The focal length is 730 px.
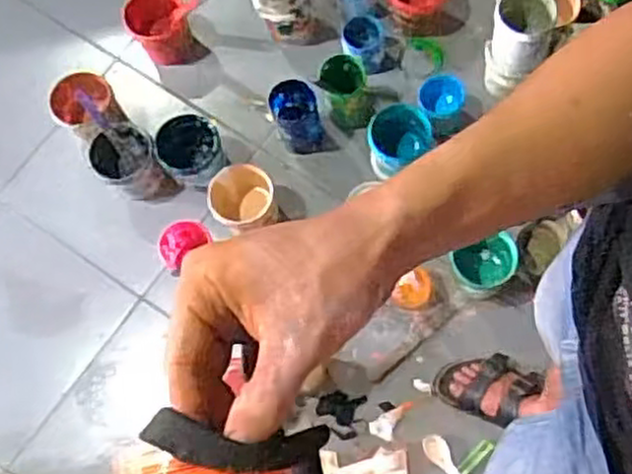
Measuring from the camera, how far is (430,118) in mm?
1509

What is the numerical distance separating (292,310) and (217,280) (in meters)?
0.037

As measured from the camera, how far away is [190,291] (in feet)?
1.091

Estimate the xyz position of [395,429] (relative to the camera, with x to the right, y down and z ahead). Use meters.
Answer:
(0.152, 0.367, 1.382)

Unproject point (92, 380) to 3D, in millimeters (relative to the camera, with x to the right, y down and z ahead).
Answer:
(-434, 283, 1491)

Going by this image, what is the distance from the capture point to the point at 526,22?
1.366 meters

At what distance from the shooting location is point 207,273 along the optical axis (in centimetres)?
33.0

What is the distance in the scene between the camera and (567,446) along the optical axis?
0.630 m

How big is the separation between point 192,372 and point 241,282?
4.6cm

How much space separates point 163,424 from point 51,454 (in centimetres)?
127.3

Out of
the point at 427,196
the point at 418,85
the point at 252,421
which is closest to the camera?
the point at 252,421

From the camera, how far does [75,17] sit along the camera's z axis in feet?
6.256

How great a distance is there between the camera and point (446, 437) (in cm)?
137.4

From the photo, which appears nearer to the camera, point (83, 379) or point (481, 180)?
point (481, 180)

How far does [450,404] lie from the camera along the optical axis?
1.383m

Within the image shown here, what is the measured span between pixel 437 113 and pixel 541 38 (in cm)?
26.4

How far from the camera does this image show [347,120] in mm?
1624

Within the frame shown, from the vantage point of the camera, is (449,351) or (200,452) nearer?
(200,452)

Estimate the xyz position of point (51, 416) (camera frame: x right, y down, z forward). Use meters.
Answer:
(-0.503, 0.346, 1.472)

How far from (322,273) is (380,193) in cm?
5.5

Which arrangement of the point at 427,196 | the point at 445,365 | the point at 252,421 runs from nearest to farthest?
the point at 252,421 < the point at 427,196 < the point at 445,365

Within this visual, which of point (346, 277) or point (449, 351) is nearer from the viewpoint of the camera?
point (346, 277)

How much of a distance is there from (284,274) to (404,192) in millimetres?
74
